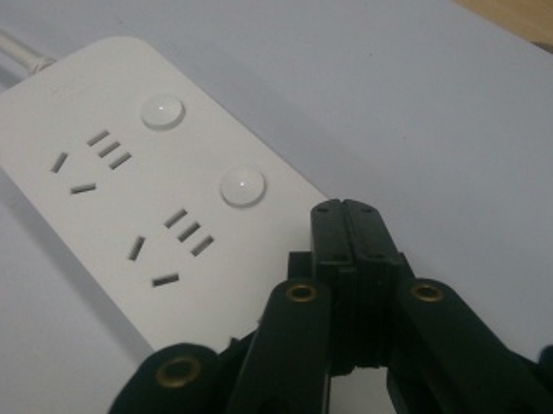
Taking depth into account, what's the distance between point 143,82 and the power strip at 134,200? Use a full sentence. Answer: Measured point to point, point 143,82 and the power strip at 134,200 are 4.8 cm apart.
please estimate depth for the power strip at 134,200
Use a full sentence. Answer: From where the picture was taken, the power strip at 134,200 is about 12.1 cm away.
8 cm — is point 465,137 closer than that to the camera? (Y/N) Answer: N
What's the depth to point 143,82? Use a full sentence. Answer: Point 143,82 is at a depth of 14.1 cm.
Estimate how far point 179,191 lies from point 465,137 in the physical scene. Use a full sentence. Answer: From point 465,137 to point 179,191 it is 13.1 cm.
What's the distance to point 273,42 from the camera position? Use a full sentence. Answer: The camera is separated from point 273,42 by 19.5 cm.
